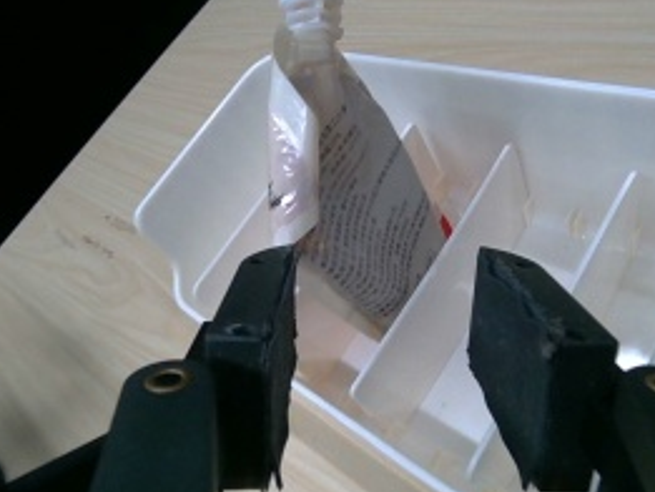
Quick one: depth of the soft spouted refill pouch at column 352, row 187?
a: 303 mm
b: 190 mm
b

depth of the surface at column 596, row 41
a: 643 mm
b: 316 mm
b

How far off is the surface at column 455, row 69 from whoever took this picture?
a: 222 mm
b: 106 mm
c: 51 mm
a

How much distance separates the camera from the surface at column 375, row 475?
a: 167 mm
b: 244 mm
c: 114 mm
d: 357 mm
b

What's the distance between the soft spouted refill pouch at column 352, row 187 and the surface at column 382, row 169?
18 mm

If I'm looking through this camera, how far away is the surface at column 382, row 169?
a: 133 mm
b: 304 mm
c: 459 mm
d: 202 mm
d

